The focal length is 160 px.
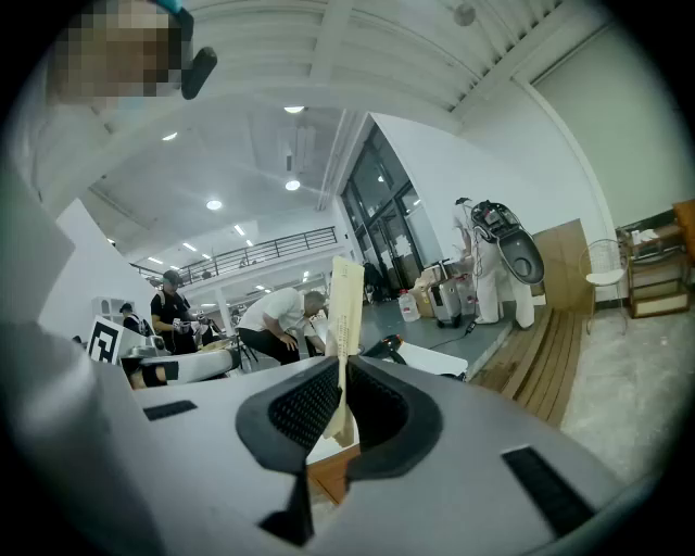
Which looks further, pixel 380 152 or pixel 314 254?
pixel 314 254

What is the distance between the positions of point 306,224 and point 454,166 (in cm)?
623.4

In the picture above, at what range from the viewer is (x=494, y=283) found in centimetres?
126.1

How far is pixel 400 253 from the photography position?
4.235 m

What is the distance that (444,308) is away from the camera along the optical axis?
1.739 metres

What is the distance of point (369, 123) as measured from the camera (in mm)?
3268

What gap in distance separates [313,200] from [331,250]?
8.068 ft

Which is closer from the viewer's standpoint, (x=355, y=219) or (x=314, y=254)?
(x=355, y=219)

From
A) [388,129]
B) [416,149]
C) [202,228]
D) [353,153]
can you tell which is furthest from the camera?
[202,228]

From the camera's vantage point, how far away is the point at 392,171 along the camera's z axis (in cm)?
357.9

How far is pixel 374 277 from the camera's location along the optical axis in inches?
198.89

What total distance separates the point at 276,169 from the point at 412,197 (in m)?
4.381

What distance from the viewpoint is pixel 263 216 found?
6.664m

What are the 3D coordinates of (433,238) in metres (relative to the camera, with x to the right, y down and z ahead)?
(1.838, -0.766, 3.098)

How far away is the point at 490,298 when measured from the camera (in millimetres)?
1317

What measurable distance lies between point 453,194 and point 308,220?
6166mm

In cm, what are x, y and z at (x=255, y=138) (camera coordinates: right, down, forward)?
(-239.7, -369.7, 332.6)

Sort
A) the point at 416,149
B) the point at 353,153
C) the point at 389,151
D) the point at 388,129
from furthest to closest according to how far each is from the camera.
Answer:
the point at 353,153
the point at 389,151
the point at 388,129
the point at 416,149

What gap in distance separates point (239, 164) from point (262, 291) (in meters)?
4.794

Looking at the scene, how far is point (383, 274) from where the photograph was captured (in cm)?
509.6

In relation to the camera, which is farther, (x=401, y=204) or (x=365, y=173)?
(x=365, y=173)

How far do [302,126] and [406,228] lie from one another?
389.3 centimetres

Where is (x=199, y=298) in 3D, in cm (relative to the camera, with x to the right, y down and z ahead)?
(-590.5, 92.2, 534.4)
